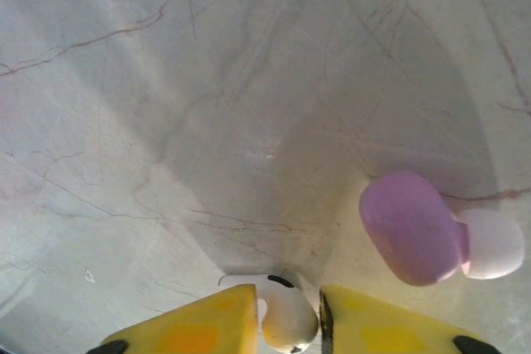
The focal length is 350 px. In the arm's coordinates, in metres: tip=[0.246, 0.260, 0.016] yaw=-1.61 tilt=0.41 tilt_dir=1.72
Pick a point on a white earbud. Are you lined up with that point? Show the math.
White earbud: pixel (288, 316)
Spot straight below the gripper: (287, 303)
Offset right in the picture ≈ 0.001 m
Offset up in the picture ≈ -0.002 m
Picture right, in the arm's axes = (cos(yaw), sin(yaw)) = (cos(-1.61), sin(-1.61)) = (-0.039, -0.999)
Picture up, in the arm's axes = (-sin(yaw), cos(yaw)) = (0.999, -0.039)
Move = offset right * picture right + offset up * picture up = 0.001 * (-0.039, -0.999) + (-0.002) * (0.999, -0.039) = (-0.002, -0.001) m
New position = tip + move = (0.246, 0.260) + (-0.002, -0.001) = (0.244, 0.259) m
Distance to move = sqrt((-0.002)^2 + (-0.001)^2) = 0.002 m
Lined up (within 0.02 m)? 0.002 < 0.02, so yes
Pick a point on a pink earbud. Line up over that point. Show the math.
Pink earbud: pixel (413, 237)
Spot straight below the gripper: (287, 303)
Offset right in the picture ≈ 0.026 m
Offset up in the picture ≈ 0.038 m
Picture right, in the arm's axes = (cos(yaw), sin(yaw)) = (cos(-1.61), sin(-1.61)) = (-0.039, -0.999)
Picture up, in the arm's axes = (-sin(yaw), cos(yaw)) = (0.999, -0.039)
Move = offset right * picture right + offset up * picture up = 0.026 * (-0.039, -0.999) + 0.038 * (0.999, -0.039) = (0.037, -0.027) m
New position = tip + move = (0.246, 0.260) + (0.037, -0.027) = (0.283, 0.233) m
Distance to move = sqrt(0.037^2 + (-0.027)^2) = 0.046 m
Already lined up (within 0.02 m)? 0.046 >= 0.02, so no
